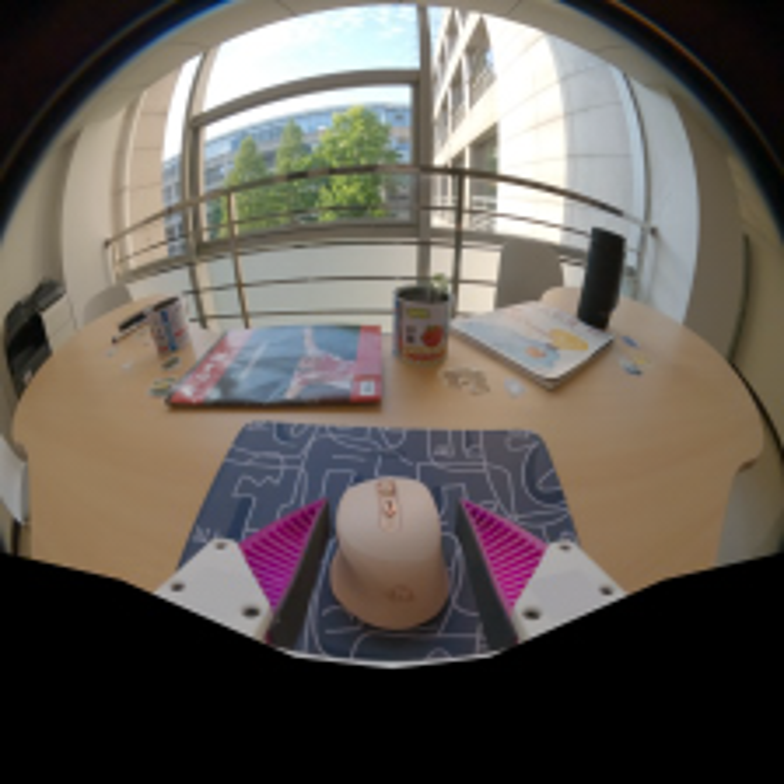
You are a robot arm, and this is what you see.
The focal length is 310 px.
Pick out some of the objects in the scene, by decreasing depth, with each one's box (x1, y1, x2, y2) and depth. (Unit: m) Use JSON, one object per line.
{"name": "white chair", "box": [494, 238, 564, 308], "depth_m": 1.206}
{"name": "black cylindrical speaker", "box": [578, 228, 626, 329], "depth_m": 0.475}
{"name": "white book", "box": [452, 301, 612, 388], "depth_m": 0.446}
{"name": "tin can", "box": [147, 298, 189, 357], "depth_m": 0.415}
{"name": "red magazine", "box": [164, 326, 382, 406], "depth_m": 0.394}
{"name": "tin can", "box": [392, 287, 452, 368], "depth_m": 0.362}
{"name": "dark blue mouse pad", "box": [178, 420, 578, 662], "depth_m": 0.250}

